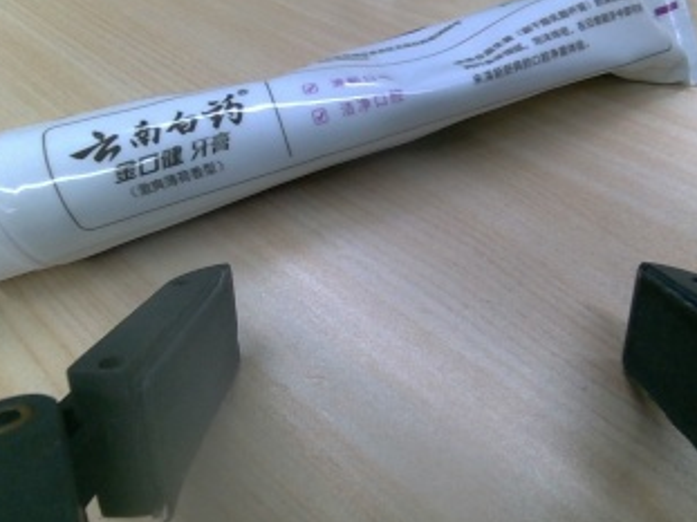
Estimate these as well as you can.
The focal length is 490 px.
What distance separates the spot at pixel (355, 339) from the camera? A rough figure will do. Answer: About 0.11 metres.
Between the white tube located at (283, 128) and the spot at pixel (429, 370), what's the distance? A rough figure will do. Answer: Approximately 0.06 metres.
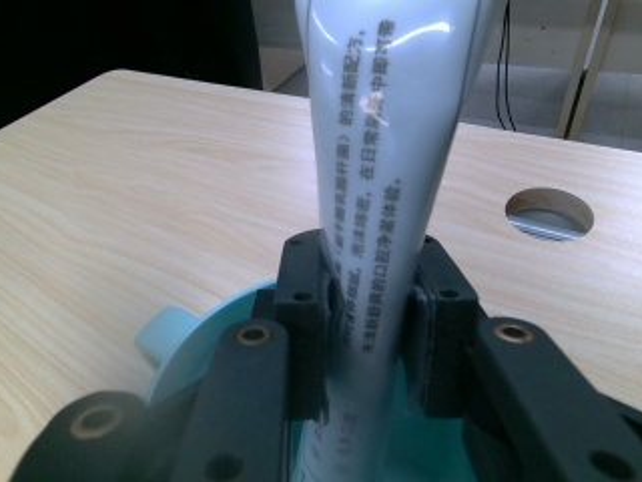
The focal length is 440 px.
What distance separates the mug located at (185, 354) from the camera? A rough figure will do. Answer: About 0.10 metres.
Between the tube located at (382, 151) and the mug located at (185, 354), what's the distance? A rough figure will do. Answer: Approximately 0.06 metres.
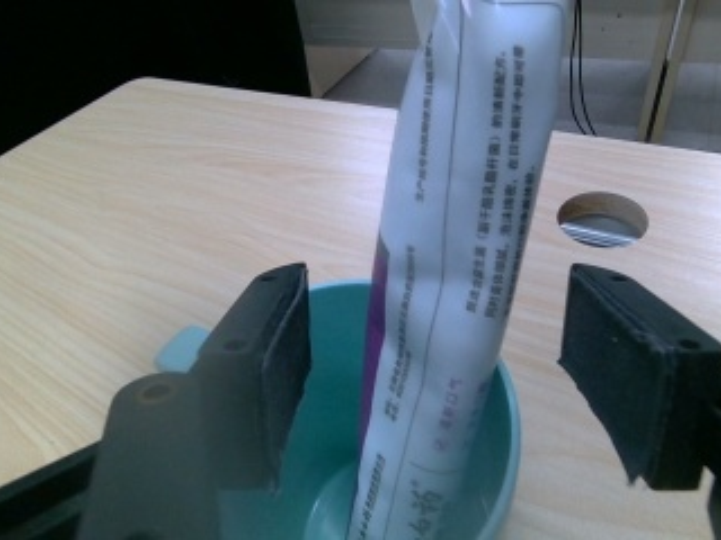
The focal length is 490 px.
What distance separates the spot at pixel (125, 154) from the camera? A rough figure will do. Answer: About 0.47 metres.
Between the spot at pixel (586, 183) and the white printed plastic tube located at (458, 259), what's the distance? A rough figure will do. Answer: Approximately 0.27 metres.
